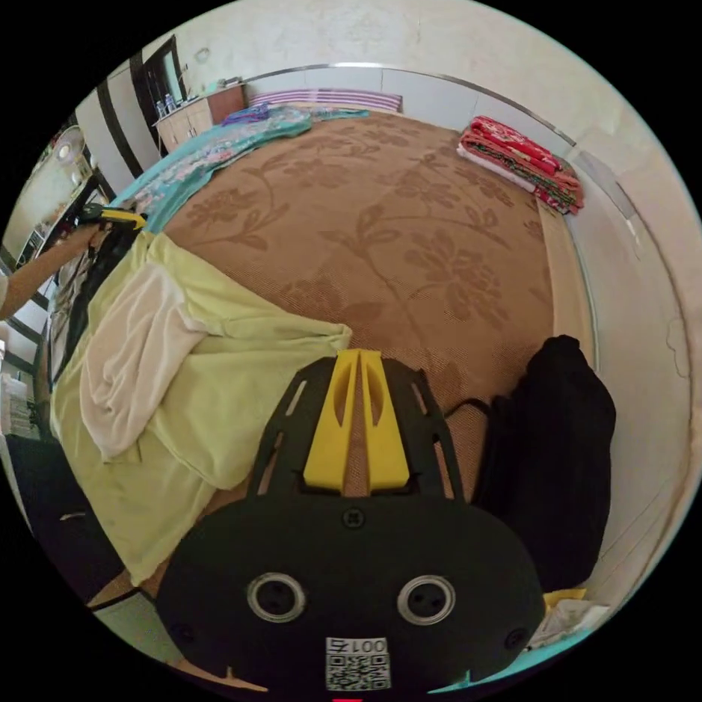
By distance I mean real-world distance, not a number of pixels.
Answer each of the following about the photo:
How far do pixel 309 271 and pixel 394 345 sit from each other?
0.187 m

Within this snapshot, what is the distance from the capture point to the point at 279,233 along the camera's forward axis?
374mm

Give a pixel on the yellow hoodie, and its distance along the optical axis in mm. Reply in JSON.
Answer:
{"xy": [236, 370], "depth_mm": 249}

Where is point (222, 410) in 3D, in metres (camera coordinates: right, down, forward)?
(-0.163, 0.074, 0.233)

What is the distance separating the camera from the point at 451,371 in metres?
0.286

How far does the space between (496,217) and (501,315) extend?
0.339 meters

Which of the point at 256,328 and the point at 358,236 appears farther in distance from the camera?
the point at 358,236

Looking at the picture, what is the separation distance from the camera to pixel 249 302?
27.1cm

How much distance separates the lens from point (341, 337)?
0.880 feet

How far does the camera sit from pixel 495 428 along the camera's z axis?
0.810 feet

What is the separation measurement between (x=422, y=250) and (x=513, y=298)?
20.7 cm

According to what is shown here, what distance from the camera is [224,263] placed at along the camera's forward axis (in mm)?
350

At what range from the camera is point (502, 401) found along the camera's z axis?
257mm

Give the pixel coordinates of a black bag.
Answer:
[554,452]

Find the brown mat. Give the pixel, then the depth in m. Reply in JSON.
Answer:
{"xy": [408, 235], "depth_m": 0.375}

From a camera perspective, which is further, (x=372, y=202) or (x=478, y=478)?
(x=372, y=202)

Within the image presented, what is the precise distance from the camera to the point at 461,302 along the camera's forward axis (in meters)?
0.326

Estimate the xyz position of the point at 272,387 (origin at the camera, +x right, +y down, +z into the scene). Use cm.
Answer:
(-9.8, 4.5, 25.0)

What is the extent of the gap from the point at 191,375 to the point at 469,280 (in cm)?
48.0

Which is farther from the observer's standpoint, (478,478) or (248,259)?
(248,259)
